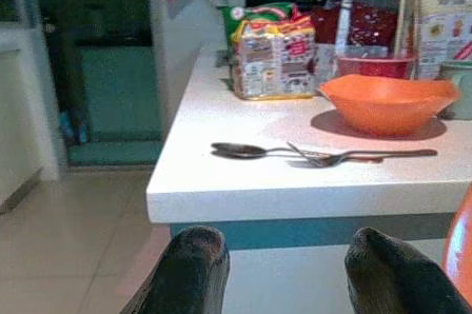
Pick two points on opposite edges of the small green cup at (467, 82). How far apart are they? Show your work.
True size ~ 8.5 cm
Edge pixels: (467, 61), (467, 119)
Size in the image = 119 - 61 = 58 px
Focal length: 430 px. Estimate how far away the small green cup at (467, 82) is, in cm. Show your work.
Depth = focal length * true size / size in the image = 430 * 8.5 / 58 = 63.0 cm
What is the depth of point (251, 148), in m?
0.495
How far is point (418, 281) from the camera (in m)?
0.071
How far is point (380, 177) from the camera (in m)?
0.431
